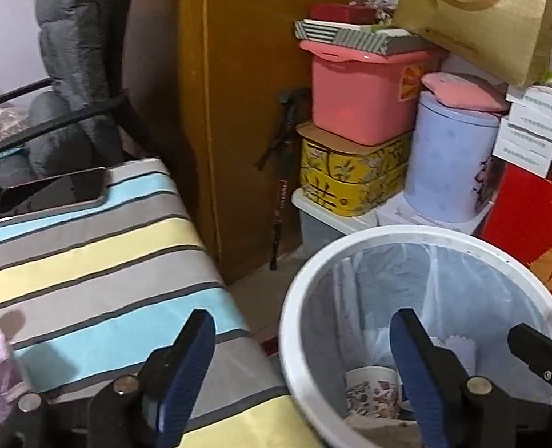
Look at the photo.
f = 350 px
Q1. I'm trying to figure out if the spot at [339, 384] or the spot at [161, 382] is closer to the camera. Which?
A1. That would be the spot at [161, 382].

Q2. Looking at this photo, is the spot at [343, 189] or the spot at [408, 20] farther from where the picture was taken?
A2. It would be the spot at [343, 189].

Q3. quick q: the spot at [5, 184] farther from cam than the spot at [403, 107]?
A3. no

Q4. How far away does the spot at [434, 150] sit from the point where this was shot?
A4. It's roughly 25.1 in from the lens.

